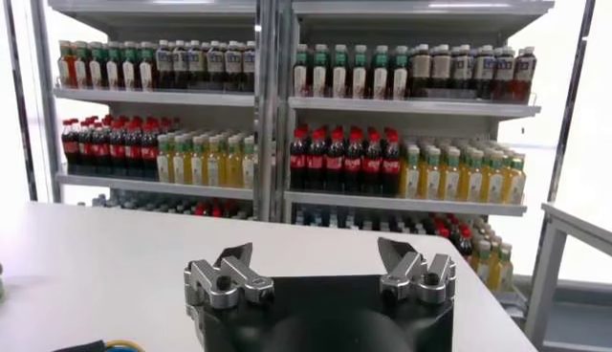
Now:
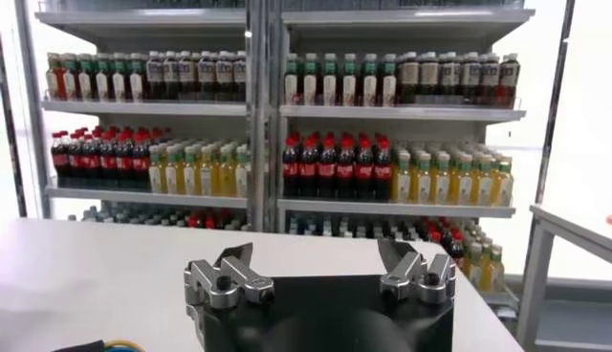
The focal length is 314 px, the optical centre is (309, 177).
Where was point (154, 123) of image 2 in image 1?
[163, 113]
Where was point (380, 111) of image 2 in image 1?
[389, 104]
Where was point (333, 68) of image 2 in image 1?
[343, 59]
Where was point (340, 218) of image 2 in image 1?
[347, 212]
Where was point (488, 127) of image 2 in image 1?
[500, 123]
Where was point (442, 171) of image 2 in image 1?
[451, 167]
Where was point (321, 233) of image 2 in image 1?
[327, 227]
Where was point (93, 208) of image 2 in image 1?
[102, 196]
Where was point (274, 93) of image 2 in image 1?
[283, 84]
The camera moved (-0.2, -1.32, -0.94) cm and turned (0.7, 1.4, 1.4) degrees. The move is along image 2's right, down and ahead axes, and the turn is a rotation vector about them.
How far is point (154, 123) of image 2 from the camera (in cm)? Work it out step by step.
In image 1: (163, 113)
Lens distortion: small
With the camera's turn undone = (163, 113) rotated by (-0.7, -1.4, -1.4) degrees = (152, 120)
Shift in y = 120 − 123 = -3 px, too small to triangulate
Depth ≈ 153.5 cm
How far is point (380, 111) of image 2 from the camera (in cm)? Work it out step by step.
In image 1: (389, 104)
Lens distortion: small
With the camera's turn undone = (389, 104) rotated by (-0.7, -1.4, -1.4) degrees = (379, 107)
Shift in y = 107 − 111 = -4 px, too small to triangulate
Depth ≈ 113.8 cm
